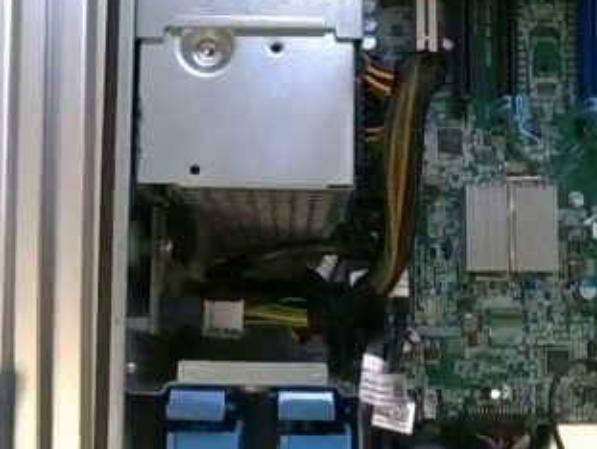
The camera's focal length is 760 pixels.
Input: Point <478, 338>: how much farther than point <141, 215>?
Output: About 0.137m.
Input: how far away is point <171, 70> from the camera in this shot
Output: About 0.223m.
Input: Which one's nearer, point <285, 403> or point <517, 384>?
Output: Point <285, 403> sits closer.
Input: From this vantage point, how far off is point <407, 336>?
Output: That's 0.356m.
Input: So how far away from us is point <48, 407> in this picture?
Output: That's 0.373m.
